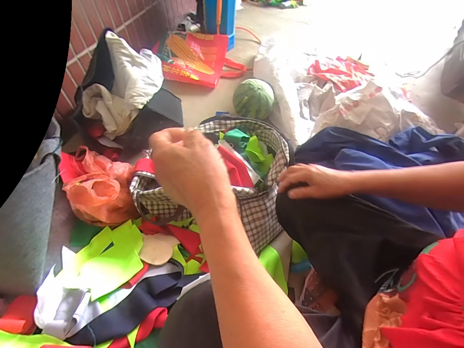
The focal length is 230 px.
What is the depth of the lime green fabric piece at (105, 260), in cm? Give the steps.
Endpoints: (65, 287), (136, 225)
Physical span: about 23.6 cm
Span in pixels = sqrt((136 - 65)^2 + (287 - 225)^2) = 94 px
Distance = focal length * physical span / span in pixels = 230 * 23.6 / 94 = 57.7 cm
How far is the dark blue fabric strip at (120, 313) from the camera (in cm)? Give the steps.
Endpoints: (71, 344), (181, 271)
Physical span: about 28.1 cm
Span in pixels = sqrt((181 - 71)^2 + (344 - 271)^2) = 132 px
Distance = focal length * physical span / span in pixels = 230 * 28.1 / 132 = 49.0 cm
